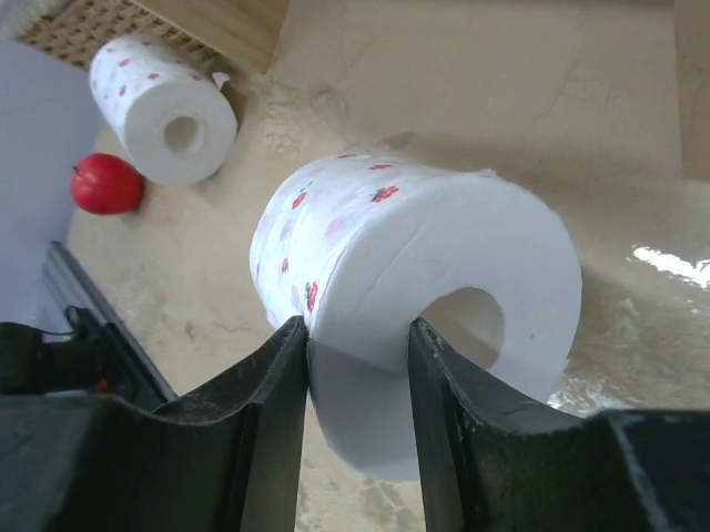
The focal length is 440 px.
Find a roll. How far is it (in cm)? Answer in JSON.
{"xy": [366, 238], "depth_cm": 12.2}
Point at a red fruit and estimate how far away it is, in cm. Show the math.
Pixel: (107, 185)
Opposite edges: (100, 214), (114, 157)
Span in pixels = sqrt((114 - 100)**2 + (214 - 157)**2) = 59 px
Physical span ~ 7.2 cm
Distance from the camera = focal length * physical span / span in pixels = 440 * 7.2 / 59 = 53.7 cm
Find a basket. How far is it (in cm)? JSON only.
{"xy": [72, 36], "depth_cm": 47.2}
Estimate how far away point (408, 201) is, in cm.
12.3
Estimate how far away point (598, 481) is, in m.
0.03
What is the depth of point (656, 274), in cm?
22.3
